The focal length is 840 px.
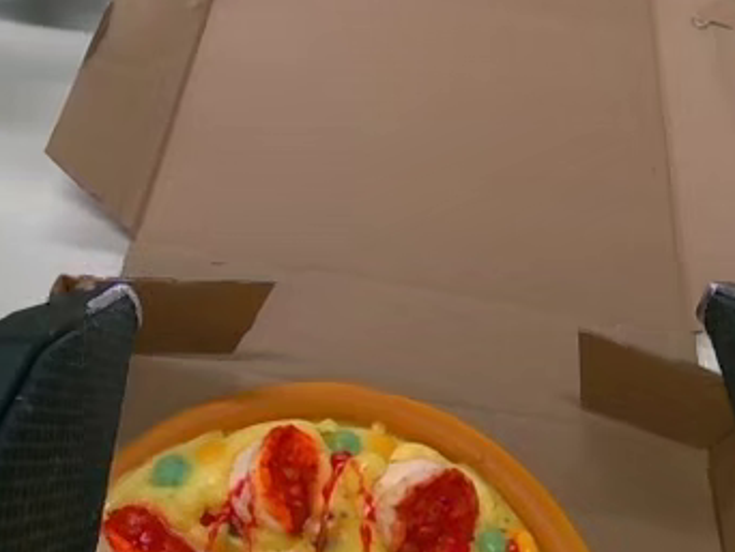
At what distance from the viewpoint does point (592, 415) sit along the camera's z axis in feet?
0.97

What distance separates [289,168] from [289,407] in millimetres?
114

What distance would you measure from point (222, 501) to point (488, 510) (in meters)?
0.08

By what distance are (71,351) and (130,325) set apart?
0.86 inches

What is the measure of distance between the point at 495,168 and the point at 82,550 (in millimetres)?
295

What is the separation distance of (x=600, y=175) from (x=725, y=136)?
70mm

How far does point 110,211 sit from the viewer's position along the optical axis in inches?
12.55

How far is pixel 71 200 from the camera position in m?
0.33

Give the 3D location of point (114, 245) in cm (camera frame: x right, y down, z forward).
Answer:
(-9.5, -1.2, 31.6)

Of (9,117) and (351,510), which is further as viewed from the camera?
(9,117)

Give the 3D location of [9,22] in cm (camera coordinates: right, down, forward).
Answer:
(-16.3, -11.5, 37.3)

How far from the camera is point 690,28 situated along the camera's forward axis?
1.397 ft

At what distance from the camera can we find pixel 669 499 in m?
0.28

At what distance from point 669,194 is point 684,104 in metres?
0.06

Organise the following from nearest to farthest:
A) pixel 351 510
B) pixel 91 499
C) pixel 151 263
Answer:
pixel 91 499 → pixel 351 510 → pixel 151 263

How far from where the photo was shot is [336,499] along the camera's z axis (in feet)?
0.82

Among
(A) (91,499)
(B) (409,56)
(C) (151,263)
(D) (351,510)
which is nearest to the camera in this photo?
(A) (91,499)

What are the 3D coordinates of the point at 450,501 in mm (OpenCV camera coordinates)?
(24, 65, 248)

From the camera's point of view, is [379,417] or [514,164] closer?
[379,417]

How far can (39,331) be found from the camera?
7.8 cm

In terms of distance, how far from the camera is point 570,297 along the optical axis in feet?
1.06

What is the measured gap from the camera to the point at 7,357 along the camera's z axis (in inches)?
2.88

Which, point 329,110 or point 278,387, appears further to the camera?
point 329,110
